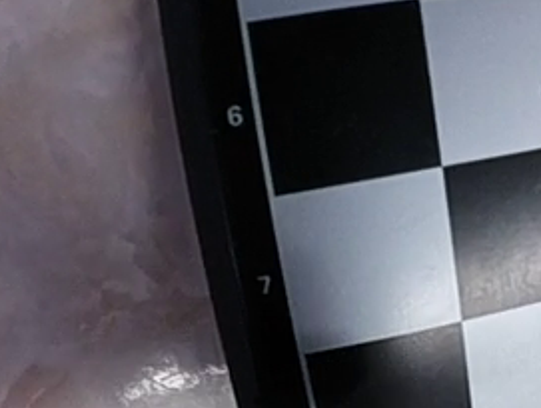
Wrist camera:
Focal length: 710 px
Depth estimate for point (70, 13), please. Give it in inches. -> ~5.4 inches.
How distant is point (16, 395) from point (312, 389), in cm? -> ~6.9 centimetres.
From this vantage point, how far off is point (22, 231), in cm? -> ~14.5 centimetres.
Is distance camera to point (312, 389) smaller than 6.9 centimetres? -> No.
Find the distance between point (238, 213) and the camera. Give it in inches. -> ~5.1 inches.
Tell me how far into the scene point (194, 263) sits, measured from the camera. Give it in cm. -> ~14.8 centimetres.
